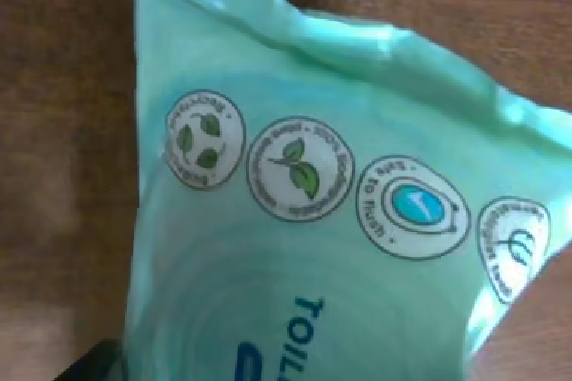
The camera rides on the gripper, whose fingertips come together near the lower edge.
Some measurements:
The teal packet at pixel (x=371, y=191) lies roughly 4.6 cm from the fingertips.
